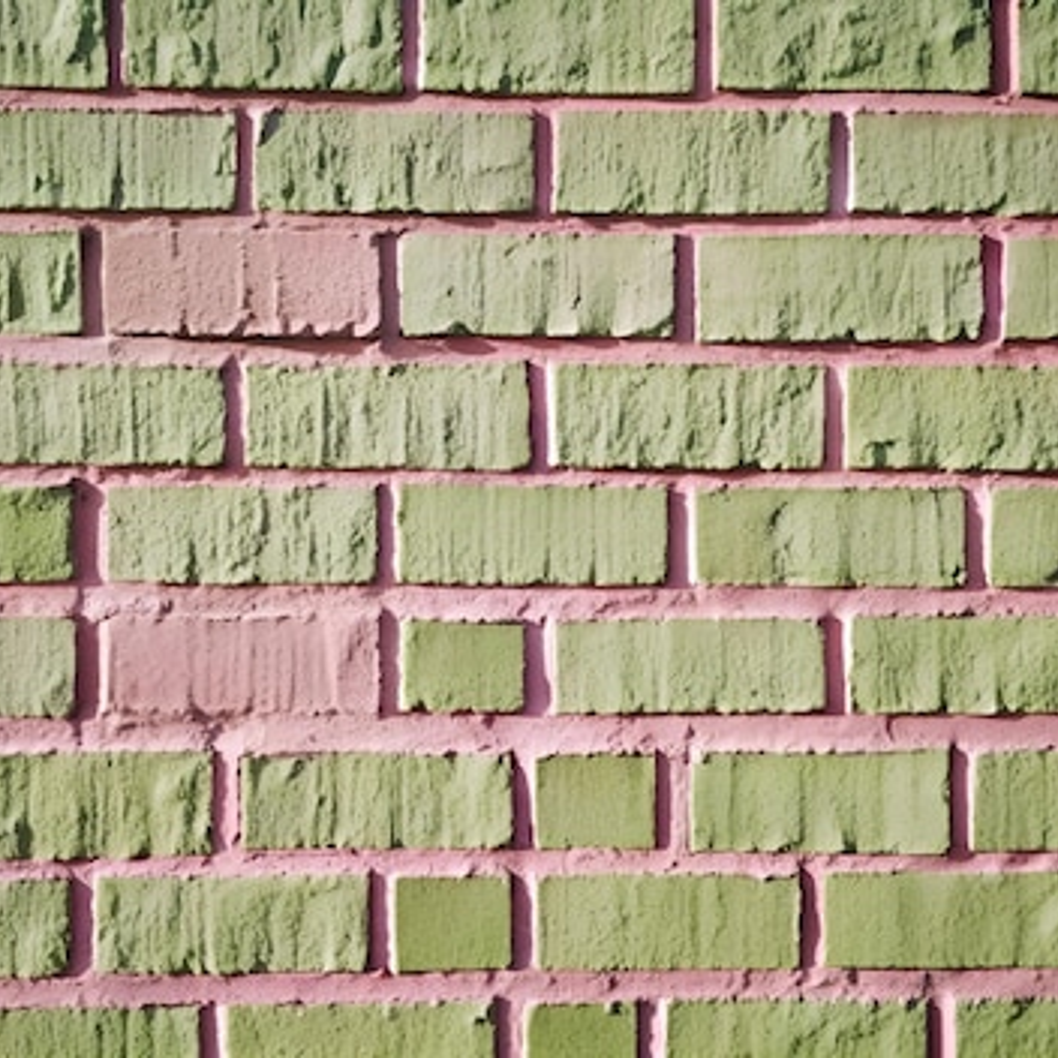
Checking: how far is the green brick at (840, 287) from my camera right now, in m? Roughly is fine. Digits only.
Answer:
1.7
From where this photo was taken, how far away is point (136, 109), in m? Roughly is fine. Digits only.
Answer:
1.7
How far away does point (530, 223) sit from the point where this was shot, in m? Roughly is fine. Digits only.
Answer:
1.7
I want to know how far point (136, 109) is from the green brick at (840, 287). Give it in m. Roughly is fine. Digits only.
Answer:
0.6
